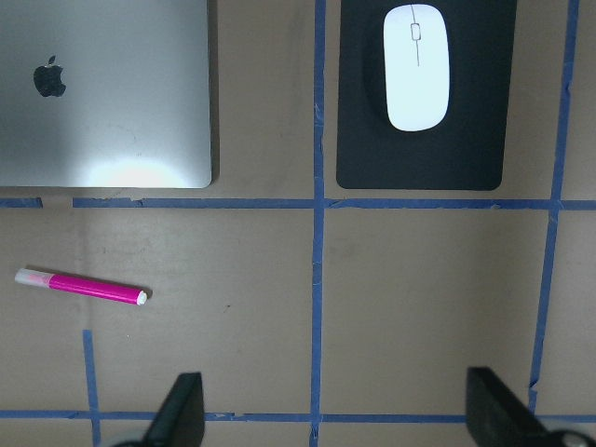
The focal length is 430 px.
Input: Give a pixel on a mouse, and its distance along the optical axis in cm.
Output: (415, 65), 39.1 centimeters
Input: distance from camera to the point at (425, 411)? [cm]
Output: 47.9
